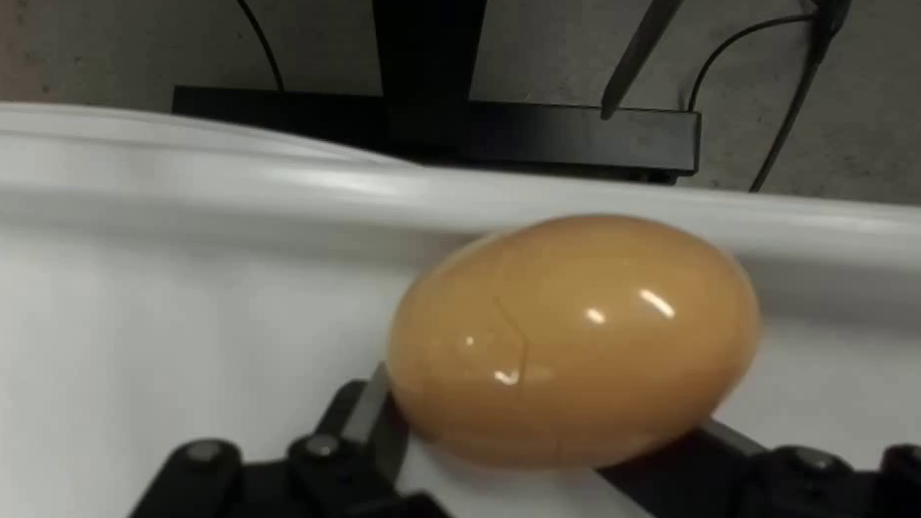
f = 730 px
Q: How wide is the egg seen at column 574, row 345, so I know how far to open the claw?
a: 1.1 cm
b: 4.6 cm
c: 2.3 cm
A: b
Q: I'd like the distance from the camera to the egg seen at column 574, row 345.
a: 7.5 cm
b: 11.9 cm
A: b
